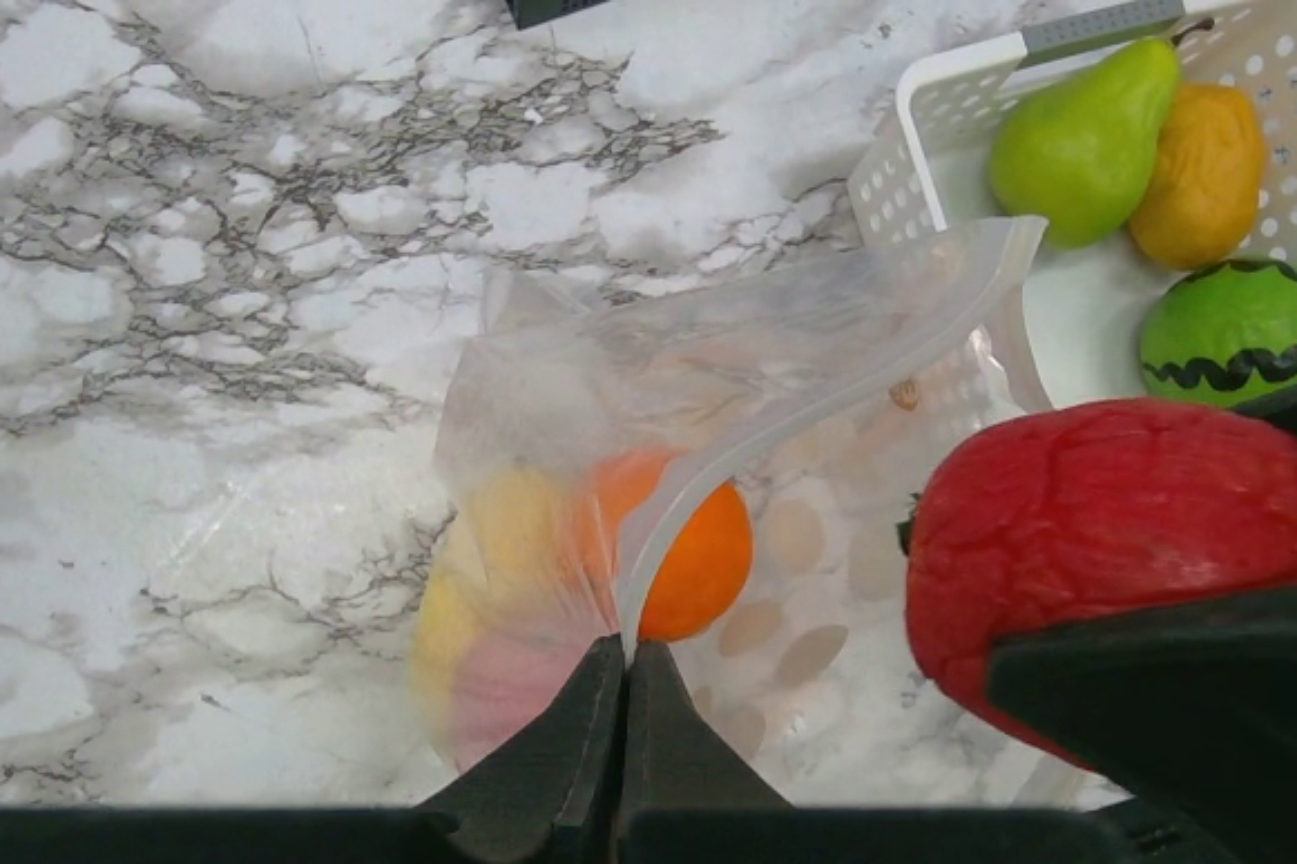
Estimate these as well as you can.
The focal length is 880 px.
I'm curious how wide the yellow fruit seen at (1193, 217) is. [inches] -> 2.0 inches.
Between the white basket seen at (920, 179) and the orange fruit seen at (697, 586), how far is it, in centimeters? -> 19.0 centimeters.
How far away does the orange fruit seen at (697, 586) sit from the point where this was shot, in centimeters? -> 32.7 centimeters.
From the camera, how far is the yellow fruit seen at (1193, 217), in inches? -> 16.2 inches.
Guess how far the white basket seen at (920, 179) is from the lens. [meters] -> 0.354 meters.
